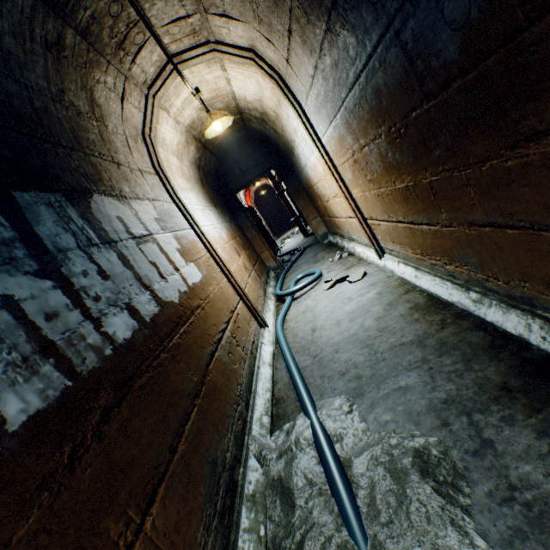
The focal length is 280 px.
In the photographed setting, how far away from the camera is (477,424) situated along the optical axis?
118cm

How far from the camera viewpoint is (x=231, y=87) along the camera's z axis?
3678mm

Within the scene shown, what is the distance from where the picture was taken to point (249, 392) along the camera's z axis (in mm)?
2123

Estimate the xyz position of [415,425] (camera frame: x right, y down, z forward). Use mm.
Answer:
(683, 733, 1336)

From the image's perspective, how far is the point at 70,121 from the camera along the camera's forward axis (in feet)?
6.11

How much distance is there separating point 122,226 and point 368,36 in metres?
1.73

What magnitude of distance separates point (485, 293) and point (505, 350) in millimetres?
341

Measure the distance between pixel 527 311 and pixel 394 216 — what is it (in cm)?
115

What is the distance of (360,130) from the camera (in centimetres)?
192

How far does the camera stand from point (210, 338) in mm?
2041

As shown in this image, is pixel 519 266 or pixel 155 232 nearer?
pixel 519 266

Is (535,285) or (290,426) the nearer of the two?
(535,285)

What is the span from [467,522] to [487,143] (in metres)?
1.33

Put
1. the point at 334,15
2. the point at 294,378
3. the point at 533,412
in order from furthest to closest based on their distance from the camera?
the point at 294,378
the point at 334,15
the point at 533,412

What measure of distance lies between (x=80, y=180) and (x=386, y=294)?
2.58 metres

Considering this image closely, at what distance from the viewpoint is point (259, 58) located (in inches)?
108

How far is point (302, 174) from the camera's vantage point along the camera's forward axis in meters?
5.29

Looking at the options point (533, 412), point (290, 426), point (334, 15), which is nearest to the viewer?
point (533, 412)

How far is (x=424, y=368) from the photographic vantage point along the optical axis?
1.61 metres

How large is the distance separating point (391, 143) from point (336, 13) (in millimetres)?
711

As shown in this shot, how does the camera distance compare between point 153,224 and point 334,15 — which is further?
point 153,224

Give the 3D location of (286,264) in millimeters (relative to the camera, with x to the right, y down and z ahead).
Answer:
(304, -281, 7203)

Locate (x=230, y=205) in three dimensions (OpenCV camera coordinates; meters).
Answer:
(-1.05, -1.64, 6.52)
